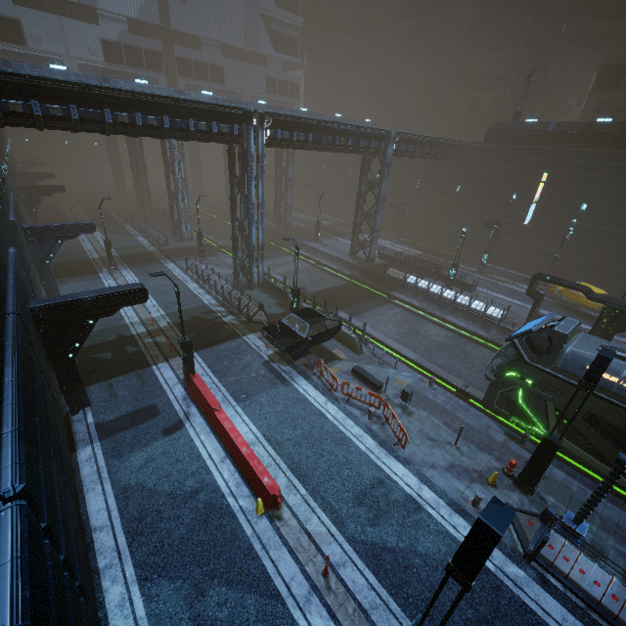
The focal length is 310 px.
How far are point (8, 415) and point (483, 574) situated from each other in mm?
12014

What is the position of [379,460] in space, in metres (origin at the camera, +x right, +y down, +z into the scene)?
(2.51, 5.60, 11.90)

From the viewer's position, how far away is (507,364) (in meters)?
13.5

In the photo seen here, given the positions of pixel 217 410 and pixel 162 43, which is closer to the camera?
pixel 217 410

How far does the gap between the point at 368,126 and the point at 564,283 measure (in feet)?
58.8

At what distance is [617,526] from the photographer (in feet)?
33.9

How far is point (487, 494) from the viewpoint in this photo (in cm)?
1100

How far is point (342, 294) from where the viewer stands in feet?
91.5

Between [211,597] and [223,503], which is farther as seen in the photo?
[223,503]

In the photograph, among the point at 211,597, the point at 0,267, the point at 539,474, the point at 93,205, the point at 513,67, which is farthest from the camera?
the point at 93,205

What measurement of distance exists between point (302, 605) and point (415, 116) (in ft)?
208

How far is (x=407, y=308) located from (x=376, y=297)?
9.98 feet

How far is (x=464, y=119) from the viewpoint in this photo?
47562 mm

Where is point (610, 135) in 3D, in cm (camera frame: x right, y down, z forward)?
(2519, -1501, 2647)

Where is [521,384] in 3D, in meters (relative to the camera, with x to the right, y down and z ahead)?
(8.66, 2.98, 12.98)

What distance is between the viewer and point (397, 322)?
949 inches

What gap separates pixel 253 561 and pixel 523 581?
299 inches

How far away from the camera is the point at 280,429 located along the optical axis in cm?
1282

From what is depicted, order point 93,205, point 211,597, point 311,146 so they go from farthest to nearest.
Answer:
point 93,205 > point 311,146 > point 211,597

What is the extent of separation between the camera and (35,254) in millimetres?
19219

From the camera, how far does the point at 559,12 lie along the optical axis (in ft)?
127

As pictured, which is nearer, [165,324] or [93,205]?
[165,324]

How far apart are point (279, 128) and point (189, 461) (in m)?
20.4
